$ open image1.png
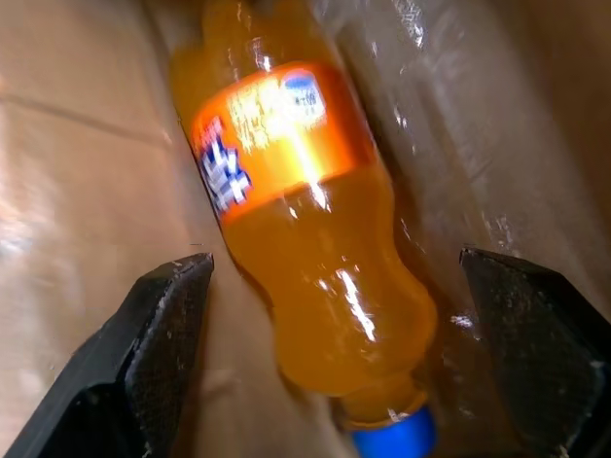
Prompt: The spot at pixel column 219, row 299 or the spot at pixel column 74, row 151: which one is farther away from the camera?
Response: The spot at pixel column 219, row 299 is deeper.

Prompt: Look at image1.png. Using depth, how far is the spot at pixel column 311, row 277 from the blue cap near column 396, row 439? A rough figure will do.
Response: Looks like 5 centimetres.

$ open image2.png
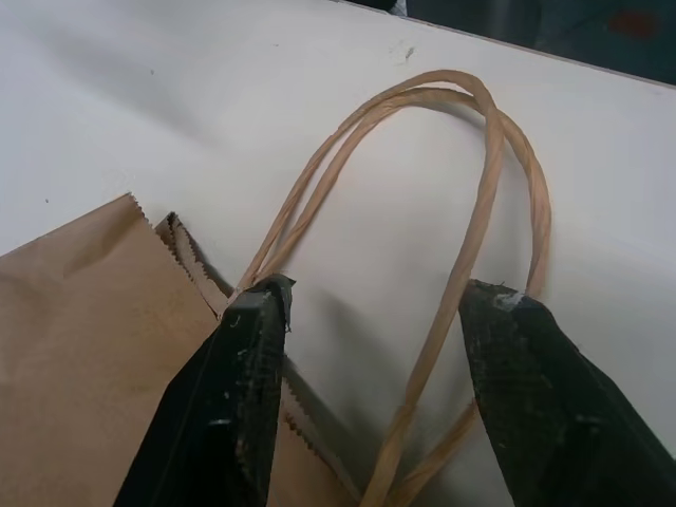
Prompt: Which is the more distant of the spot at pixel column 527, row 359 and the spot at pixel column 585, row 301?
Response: I think the spot at pixel column 585, row 301.

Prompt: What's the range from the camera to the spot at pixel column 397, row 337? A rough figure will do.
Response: Maybe 12 centimetres.

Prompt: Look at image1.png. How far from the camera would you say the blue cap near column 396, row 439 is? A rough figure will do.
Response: Depth: 11 centimetres.

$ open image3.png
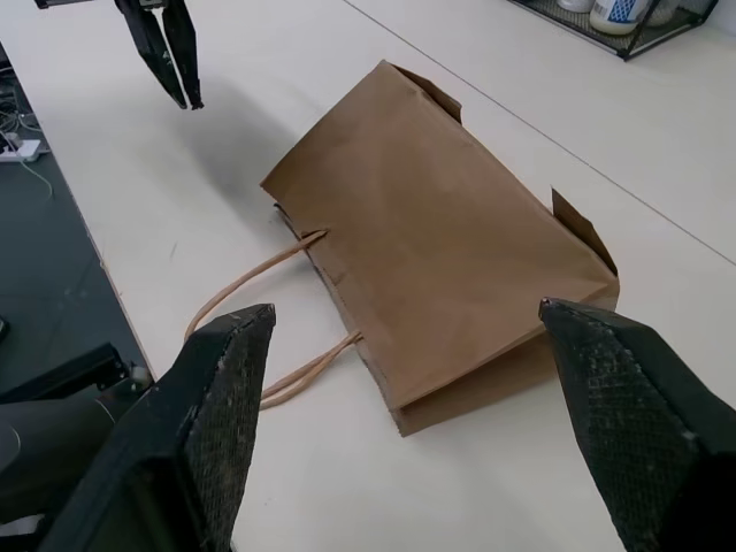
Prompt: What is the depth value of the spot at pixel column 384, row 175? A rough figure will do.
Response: It's roughly 29 centimetres from the lens.

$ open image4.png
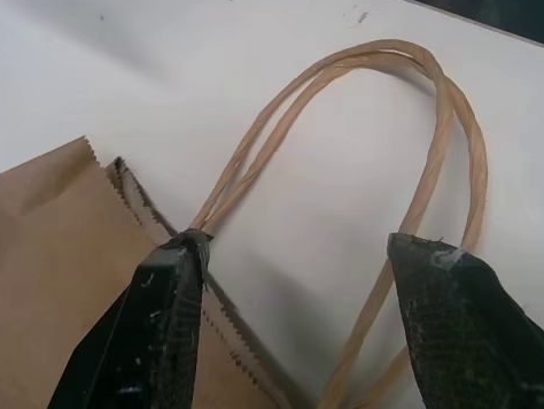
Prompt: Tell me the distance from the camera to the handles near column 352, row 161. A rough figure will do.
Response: It's 14 centimetres away.

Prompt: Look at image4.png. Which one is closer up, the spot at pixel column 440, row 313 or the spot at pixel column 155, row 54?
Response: The spot at pixel column 440, row 313 is closer.

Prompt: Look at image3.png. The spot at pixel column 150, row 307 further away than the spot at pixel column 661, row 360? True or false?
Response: true

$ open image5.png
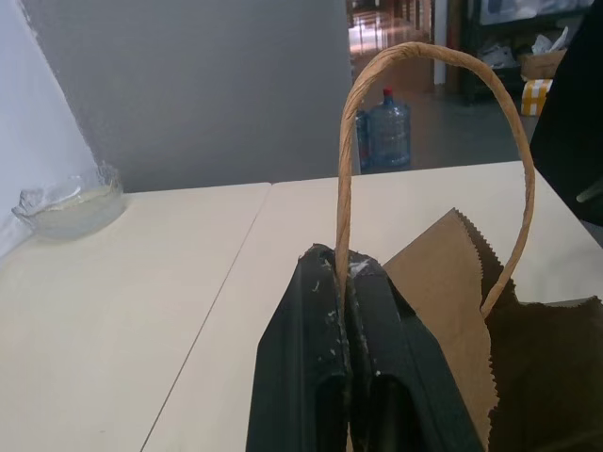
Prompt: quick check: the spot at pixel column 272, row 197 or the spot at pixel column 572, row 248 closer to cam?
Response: Looks like the spot at pixel column 572, row 248.

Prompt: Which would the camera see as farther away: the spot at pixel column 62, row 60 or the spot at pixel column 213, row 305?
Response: The spot at pixel column 62, row 60 is further.

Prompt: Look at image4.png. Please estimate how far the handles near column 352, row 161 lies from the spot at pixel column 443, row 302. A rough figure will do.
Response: It's about 7 centimetres.

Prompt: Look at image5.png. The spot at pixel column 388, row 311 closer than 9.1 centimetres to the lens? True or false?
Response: true

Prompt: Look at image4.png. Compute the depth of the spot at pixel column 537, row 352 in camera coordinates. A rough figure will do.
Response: About 6 centimetres.

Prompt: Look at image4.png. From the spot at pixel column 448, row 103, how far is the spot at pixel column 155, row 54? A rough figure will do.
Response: About 12 centimetres.

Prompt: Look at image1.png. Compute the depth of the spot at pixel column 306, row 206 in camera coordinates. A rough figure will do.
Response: I'd say 11 centimetres.

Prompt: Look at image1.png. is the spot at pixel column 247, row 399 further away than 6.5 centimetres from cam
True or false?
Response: true

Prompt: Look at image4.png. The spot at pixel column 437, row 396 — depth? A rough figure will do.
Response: I'd say 8 centimetres.

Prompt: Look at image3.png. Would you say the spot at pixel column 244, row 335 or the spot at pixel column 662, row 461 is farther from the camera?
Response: The spot at pixel column 244, row 335 is the farther one.

